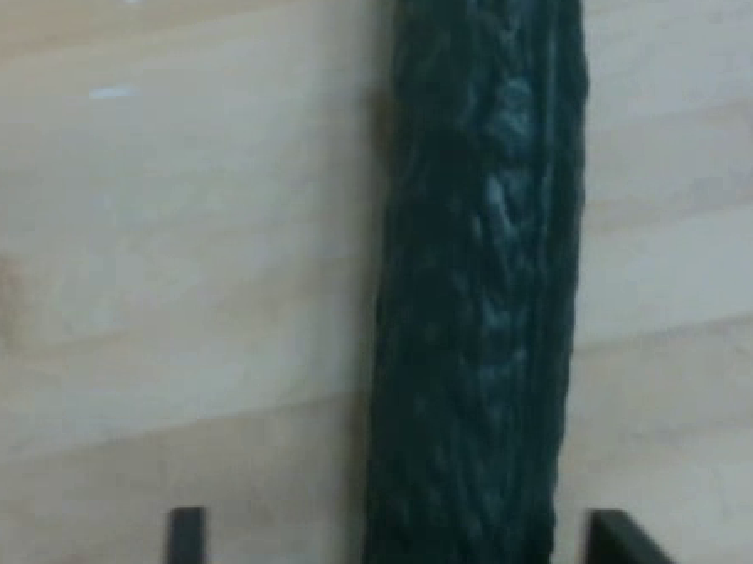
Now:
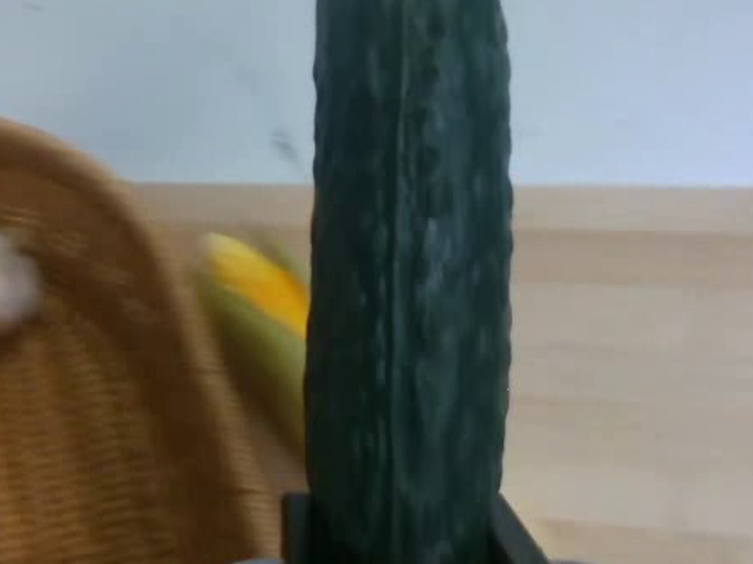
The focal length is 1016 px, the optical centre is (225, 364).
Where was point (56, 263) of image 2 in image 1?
out of view
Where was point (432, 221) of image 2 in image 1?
moved
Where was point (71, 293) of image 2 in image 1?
out of view
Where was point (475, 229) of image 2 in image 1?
moved
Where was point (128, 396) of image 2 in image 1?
out of view
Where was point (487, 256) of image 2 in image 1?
moved
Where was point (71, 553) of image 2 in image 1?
out of view
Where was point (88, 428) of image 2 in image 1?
out of view
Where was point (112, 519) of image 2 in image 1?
out of view
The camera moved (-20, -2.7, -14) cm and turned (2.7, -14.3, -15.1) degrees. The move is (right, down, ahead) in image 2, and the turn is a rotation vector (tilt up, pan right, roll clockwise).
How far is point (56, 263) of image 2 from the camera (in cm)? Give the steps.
Same point in image 1: out of view, so can't triangulate
Depth ~ 44.5 cm
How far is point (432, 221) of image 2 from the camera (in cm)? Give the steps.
Same point in image 1: it moved, so can't triangulate
Depth ~ 14.3 cm
